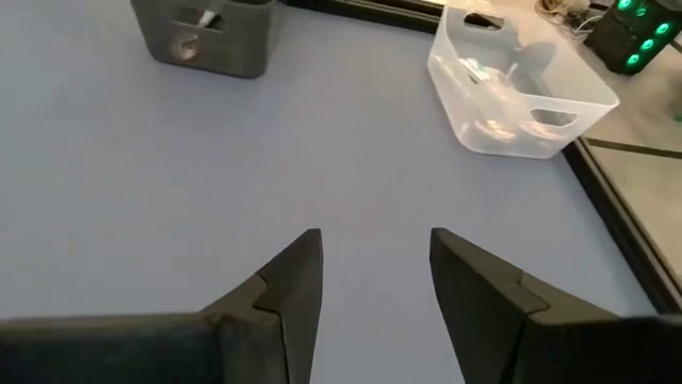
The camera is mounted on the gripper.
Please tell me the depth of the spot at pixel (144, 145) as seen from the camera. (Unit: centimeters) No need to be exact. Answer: 29
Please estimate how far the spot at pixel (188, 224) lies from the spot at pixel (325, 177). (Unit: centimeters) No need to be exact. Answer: 12
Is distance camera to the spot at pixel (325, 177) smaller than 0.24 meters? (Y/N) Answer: N
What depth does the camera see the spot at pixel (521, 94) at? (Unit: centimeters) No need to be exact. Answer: 31
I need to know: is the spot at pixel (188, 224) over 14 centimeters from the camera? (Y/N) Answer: Y
